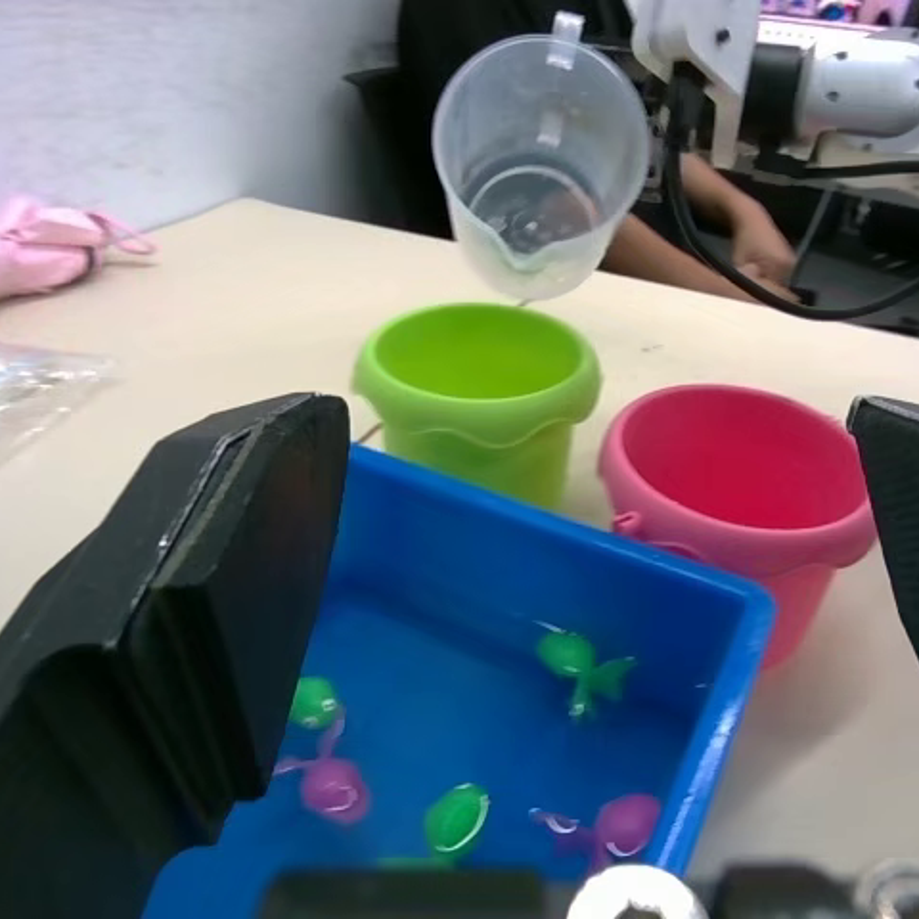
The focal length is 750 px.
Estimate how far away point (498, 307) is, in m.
0.395
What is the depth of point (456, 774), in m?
0.259
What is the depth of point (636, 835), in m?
0.239
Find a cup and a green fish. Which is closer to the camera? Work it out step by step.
Cup: at (542, 138), depth: about 35.9 cm
Green fish: at (567, 651), depth: about 29.1 cm
Depths: 29.1 < 35.9
Closer to the camera: green fish
